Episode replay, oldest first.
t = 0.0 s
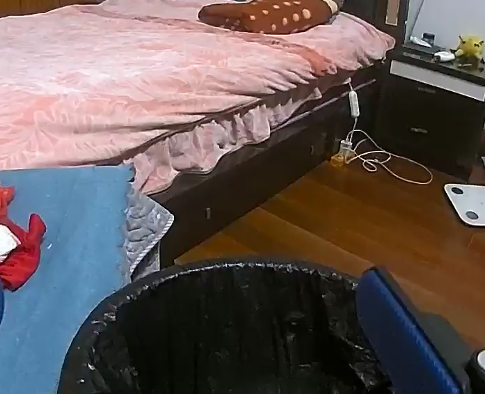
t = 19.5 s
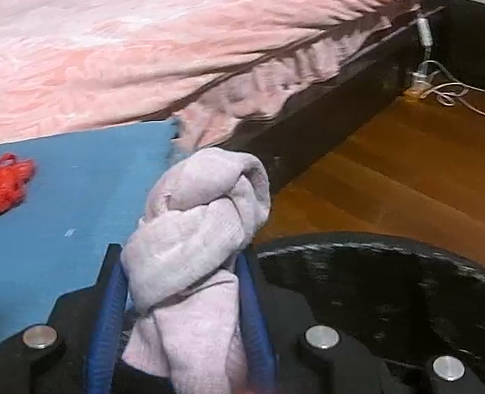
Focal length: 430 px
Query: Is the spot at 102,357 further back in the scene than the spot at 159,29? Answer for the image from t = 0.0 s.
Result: No
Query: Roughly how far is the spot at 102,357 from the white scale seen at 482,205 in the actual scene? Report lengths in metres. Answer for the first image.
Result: 1.6 m
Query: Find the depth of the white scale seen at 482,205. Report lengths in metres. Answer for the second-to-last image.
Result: 1.5 m
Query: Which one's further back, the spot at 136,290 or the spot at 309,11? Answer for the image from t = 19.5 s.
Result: The spot at 309,11
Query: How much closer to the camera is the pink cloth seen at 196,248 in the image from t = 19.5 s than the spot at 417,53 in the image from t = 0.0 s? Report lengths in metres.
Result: 1.6 m
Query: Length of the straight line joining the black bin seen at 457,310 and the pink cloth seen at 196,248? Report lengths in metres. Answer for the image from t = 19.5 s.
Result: 0.3 m
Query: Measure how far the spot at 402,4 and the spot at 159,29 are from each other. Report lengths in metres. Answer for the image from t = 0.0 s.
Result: 1.2 m
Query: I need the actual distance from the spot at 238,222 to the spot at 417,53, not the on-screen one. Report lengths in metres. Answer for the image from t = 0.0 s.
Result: 1.1 m
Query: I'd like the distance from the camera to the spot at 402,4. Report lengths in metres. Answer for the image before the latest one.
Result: 1.9 m
